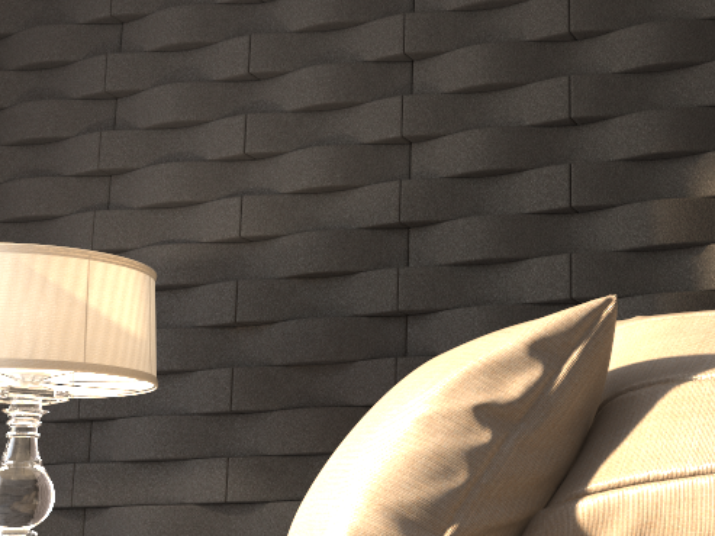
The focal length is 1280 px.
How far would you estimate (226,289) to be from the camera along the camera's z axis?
3047mm

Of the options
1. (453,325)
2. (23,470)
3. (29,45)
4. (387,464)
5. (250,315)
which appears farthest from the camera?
(29,45)

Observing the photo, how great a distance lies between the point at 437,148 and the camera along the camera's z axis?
2.90 metres

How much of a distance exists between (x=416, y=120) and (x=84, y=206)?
2.95 feet

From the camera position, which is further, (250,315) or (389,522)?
(250,315)

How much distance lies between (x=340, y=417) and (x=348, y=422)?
2cm

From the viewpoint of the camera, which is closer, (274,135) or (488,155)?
(488,155)

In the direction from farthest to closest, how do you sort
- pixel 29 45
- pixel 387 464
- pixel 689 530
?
pixel 29 45 → pixel 387 464 → pixel 689 530

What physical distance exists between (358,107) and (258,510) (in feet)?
3.05

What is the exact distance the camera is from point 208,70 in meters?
3.23

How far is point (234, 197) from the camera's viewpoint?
309 centimetres

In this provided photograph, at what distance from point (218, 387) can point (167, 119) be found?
67 cm

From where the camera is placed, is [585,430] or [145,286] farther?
[145,286]

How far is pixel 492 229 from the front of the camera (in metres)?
2.76

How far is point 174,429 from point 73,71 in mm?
978

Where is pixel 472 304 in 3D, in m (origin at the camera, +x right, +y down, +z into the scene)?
(0.25, 0.08, 2.79)

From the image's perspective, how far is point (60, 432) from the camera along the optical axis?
10.5ft

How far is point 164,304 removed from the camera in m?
3.16

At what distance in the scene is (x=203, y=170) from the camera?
124 inches

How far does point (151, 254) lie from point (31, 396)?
0.66 metres

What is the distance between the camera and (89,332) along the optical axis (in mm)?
2476

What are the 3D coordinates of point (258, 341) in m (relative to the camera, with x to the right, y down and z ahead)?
(-0.22, 0.17, 3.02)

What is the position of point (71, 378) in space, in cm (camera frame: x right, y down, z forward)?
(-58, 23, 286)
